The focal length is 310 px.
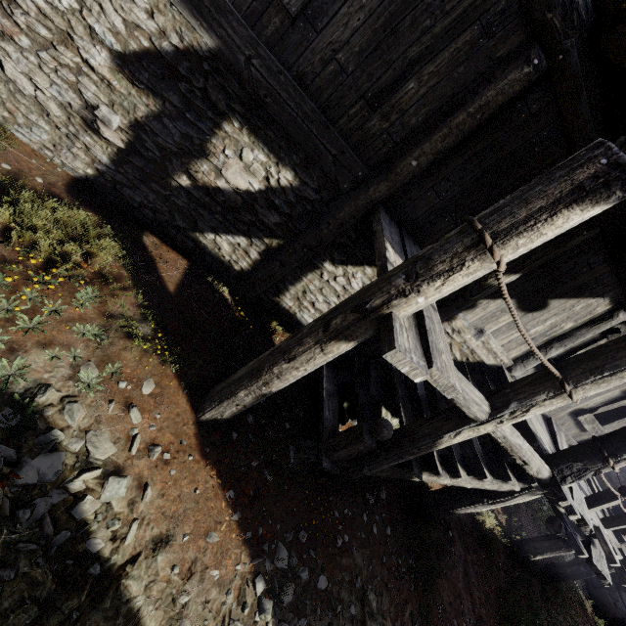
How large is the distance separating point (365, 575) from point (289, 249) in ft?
15.8

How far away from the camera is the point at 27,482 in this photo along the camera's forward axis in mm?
2480

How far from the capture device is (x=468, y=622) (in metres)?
5.56

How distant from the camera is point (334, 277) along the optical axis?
5145 millimetres

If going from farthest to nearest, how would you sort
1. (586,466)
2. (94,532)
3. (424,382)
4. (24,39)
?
(424,382)
(586,466)
(24,39)
(94,532)

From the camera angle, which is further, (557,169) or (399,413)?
(399,413)

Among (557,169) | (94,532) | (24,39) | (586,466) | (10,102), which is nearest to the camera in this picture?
(557,169)

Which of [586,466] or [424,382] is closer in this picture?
[586,466]

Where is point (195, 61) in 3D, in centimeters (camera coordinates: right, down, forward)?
(-126, -268, 333)

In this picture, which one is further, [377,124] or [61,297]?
[377,124]

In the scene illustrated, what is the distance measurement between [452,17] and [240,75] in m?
2.24

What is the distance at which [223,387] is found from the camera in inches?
142

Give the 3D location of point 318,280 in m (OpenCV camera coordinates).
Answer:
(0.09, -0.54, 5.18)

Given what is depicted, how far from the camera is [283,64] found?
11.1 ft

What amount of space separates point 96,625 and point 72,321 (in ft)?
8.62

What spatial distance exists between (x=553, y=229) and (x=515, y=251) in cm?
26

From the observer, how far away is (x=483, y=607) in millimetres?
6137

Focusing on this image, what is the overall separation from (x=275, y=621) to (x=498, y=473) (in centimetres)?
376

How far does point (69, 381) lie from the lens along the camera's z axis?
3.04 m

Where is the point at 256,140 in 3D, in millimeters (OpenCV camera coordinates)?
(-694, -2130, 3861)

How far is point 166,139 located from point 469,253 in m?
3.73

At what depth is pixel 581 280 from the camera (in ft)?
17.0

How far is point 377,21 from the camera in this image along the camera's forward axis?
3.18m
